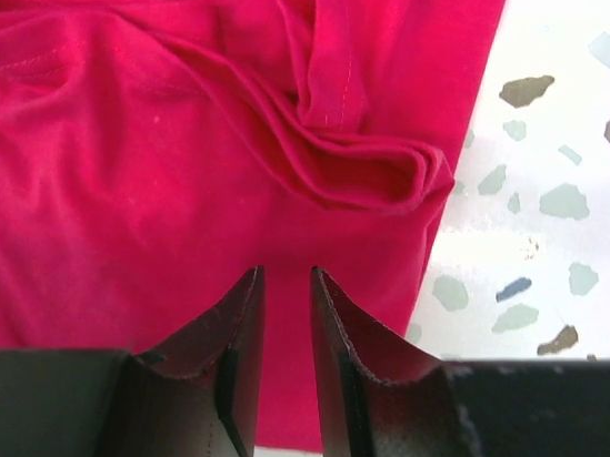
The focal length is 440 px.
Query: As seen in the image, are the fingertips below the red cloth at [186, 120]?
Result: yes
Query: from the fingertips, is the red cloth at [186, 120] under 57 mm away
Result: no
